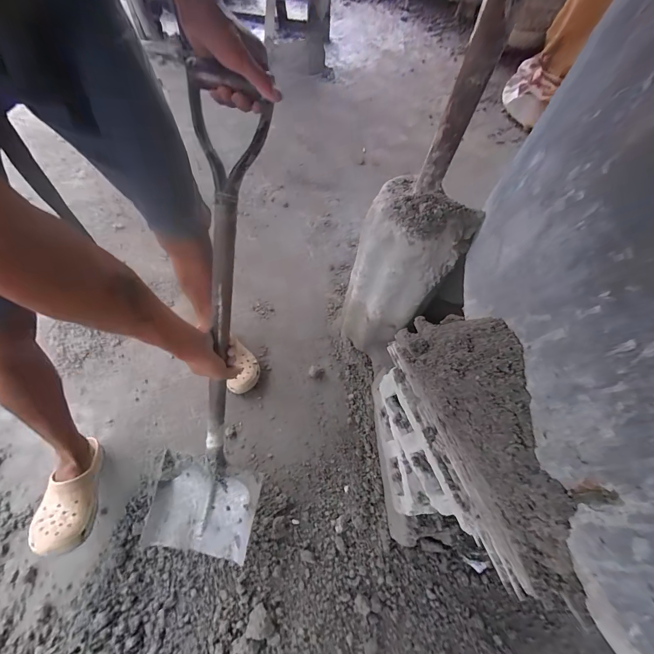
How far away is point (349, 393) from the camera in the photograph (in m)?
1.00

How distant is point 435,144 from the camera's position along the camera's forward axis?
502mm

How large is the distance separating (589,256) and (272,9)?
248.9 cm

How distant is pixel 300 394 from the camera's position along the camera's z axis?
99.6 cm

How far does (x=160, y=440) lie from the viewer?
2.960 feet

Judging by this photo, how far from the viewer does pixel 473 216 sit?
0.59 metres

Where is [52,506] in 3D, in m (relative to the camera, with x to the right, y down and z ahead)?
(-0.602, 0.393, 0.696)

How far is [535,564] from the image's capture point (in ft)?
1.27

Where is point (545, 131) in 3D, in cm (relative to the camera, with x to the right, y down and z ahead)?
(29.1, -25.9, 42.1)

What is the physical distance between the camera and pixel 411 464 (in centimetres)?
60.2

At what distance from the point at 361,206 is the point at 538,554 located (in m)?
1.38

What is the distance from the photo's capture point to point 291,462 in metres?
0.90

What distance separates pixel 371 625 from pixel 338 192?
1520 mm

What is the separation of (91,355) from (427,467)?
1.05m

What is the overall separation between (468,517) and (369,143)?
70.98 inches

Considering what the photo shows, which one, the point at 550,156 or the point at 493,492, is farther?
the point at 493,492

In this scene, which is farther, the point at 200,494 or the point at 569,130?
the point at 200,494

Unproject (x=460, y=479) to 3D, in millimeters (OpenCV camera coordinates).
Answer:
(203, 232, 484)

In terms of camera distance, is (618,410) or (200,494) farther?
(200,494)

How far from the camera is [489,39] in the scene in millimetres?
379

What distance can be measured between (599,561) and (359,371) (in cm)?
71.1

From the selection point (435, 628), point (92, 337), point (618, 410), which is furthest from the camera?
point (92, 337)

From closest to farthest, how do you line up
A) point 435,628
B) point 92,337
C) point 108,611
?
point 108,611 < point 435,628 < point 92,337
